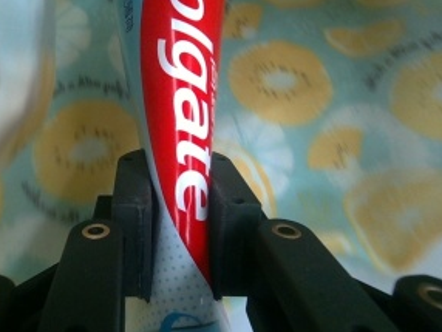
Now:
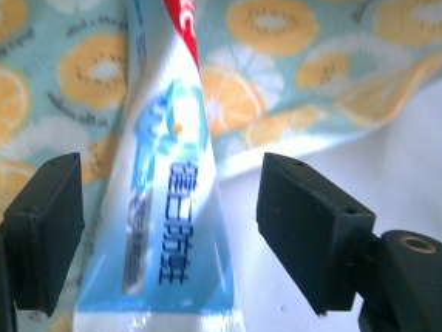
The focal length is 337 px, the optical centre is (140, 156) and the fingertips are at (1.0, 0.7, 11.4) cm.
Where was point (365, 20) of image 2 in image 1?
[381, 90]
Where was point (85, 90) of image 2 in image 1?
[65, 177]
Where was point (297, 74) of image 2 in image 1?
[309, 151]
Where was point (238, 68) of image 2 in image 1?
[244, 144]
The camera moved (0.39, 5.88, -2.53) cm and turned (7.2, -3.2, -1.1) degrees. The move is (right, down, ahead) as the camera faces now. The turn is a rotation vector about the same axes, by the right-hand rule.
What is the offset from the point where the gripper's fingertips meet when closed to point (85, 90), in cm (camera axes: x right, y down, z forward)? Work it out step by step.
In image 1: (65, 177)
Lens distortion: small
Corrected for the turn = (65, 177) rotated by (-7.2, 3.2, 1.1) degrees = (83, 218)
Parallax in y = 218 - 90 = 128 px
Pixels from centre = 218 - 156 = 62 px
Depth = (focal length * move down - pixels from centre * move ahead) / parallax = (337 * 5.88 - 62 * (-2.53)) / 128 = (1981.56 - (-156.86)) / 128 = 2138.42 / 128 = 16.7 cm
Right of the camera = (x - centre x) * depth / focal length = (85 - 140) * 16.7 / 337 = -2.7 cm
Down from the camera = (y - centre y) * depth / focal length = (90 - 156) * 16.7 / 337 = -3.3 cm
Offset = (right, down, depth) - fingertips = (-2.7, -3.3, 16.7) - (1.0, 0.7, 11.4) = (-3.7, -4.0, 5.3) cm
Between the fingers? no
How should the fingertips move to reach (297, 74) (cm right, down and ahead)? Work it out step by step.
In image 1: (309, 151)
Lens distortion: small
Corrected for the turn = (309, 151) rotated by (-7.2, 3.2, 1.1) degrees = (334, 198)
Parallax in y = 198 - 74 = 124 px
Pixels from centre = 198 - 156 = 42 px
Depth = (focal length * move down - pixels from centre * move ahead) / parallax = (337 * 5.88 - 42 * (-2.53)) / 124 = (1981.56 - (-106.26)) / 124 = 2087.82 / 124 = 16.8 cm
Right of the camera = (x - centre x) * depth / focal length = (297 - 140) * 16.8 / 337 = 7.8 cm
Down from the camera = (y - centre y) * depth / focal length = (74 - 156) * 16.8 / 337 = -4.1 cm
Offset = (right, down, depth) - fingertips = (7.8, -4.1, 16.8) - (1.0, 0.7, 11.4) = (6.8, -4.8, 5.4) cm
Between the fingers? no
